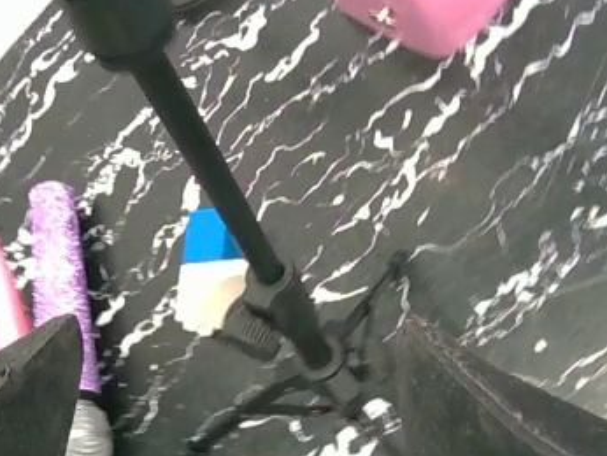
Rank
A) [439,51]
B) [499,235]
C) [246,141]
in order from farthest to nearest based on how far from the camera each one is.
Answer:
[246,141] → [439,51] → [499,235]

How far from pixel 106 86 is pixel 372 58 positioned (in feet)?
0.831

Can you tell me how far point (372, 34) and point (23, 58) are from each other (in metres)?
0.381

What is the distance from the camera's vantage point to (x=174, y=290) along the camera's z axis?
1.627 ft

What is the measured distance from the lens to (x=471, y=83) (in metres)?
0.445

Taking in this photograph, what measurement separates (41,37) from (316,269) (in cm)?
41.4

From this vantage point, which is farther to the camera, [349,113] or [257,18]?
[257,18]

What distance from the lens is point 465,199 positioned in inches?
16.59

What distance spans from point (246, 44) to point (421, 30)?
158mm

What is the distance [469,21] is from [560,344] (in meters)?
0.206

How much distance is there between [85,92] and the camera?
61.4cm

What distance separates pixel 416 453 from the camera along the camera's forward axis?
0.133 metres

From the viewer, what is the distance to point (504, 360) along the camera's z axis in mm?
381

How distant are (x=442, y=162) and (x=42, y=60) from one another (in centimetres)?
42.7

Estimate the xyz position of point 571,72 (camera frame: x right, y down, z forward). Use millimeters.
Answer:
(156, -91, 418)

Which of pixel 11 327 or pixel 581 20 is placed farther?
pixel 11 327

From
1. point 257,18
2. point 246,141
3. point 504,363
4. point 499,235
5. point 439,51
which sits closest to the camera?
point 504,363

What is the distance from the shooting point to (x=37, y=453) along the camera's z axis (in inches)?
4.50

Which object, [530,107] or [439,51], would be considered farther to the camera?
[439,51]

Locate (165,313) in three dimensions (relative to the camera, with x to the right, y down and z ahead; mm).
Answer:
(-100, 62, 493)

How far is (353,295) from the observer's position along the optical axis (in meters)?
0.433

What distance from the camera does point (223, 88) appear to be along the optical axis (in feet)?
1.766

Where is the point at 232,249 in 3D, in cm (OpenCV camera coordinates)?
(-4.7, 1.4, 45.2)
